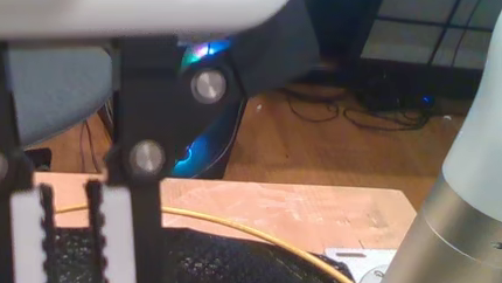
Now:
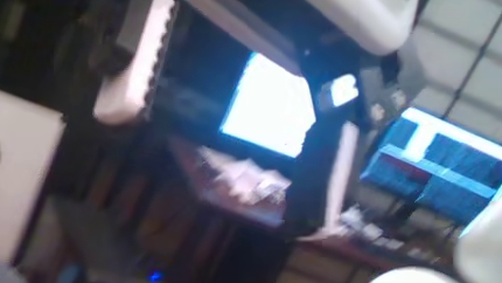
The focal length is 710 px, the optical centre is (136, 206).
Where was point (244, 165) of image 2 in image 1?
out of view
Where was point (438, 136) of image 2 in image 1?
out of view
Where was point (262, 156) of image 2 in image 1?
out of view
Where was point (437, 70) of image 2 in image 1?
out of view
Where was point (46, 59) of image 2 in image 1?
out of view
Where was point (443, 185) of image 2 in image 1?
out of view
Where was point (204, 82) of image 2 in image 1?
out of view
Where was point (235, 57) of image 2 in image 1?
out of view
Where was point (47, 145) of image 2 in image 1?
out of view
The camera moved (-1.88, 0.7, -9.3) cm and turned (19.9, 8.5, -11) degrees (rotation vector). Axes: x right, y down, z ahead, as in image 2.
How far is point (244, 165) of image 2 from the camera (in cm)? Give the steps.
Same point in image 1: out of view, so can't triangulate
Depth ~ 204.7 cm
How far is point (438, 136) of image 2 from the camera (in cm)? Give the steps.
Same point in image 1: out of view, so can't triangulate
Depth ~ 243.7 cm
